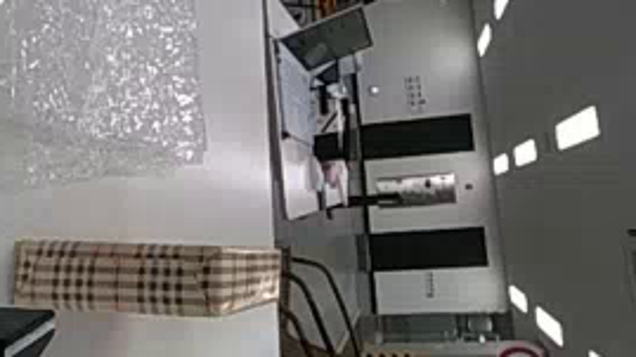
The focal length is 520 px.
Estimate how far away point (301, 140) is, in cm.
145.7
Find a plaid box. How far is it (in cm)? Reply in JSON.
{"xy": [83, 277], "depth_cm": 22.6}
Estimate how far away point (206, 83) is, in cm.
52.3
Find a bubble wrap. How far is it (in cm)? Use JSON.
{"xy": [95, 79], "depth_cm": 29.3}
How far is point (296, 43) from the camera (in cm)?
136.6
